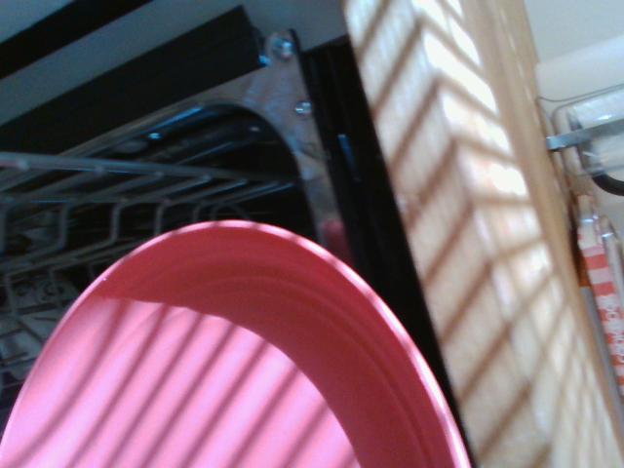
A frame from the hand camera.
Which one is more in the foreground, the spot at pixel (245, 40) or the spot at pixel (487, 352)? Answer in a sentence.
I'd say the spot at pixel (487, 352).
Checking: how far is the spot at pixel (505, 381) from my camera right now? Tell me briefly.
Somewhere near 17.7 centimeters.
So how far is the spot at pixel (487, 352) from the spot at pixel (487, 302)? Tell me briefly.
Somewhere around 1.5 centimeters.
